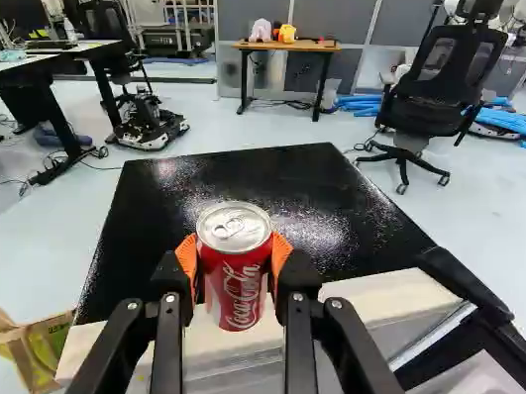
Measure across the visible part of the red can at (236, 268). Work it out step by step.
Physical span ≈ 11.5 cm
Edges: (232, 201), (240, 330)
Span in pixels = √((240 - 232)² + (330 - 201)²) = 129 px
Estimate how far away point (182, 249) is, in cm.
16.8
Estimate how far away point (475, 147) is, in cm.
217.4
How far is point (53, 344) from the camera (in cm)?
79.3
